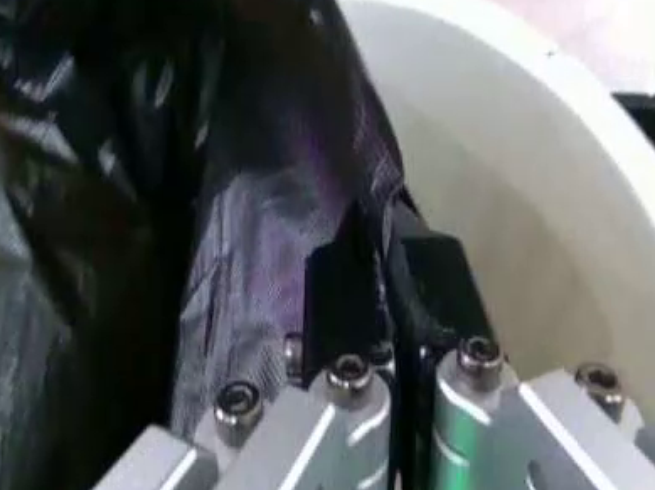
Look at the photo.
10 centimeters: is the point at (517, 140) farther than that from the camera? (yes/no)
yes

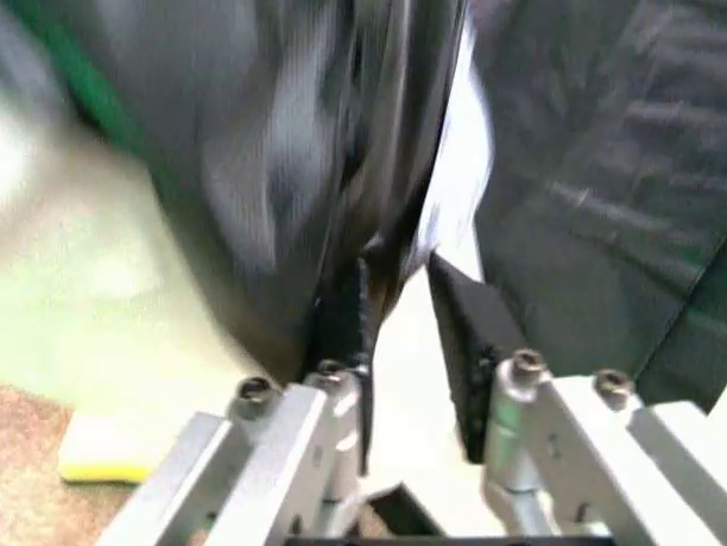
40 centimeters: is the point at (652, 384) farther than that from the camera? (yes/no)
no

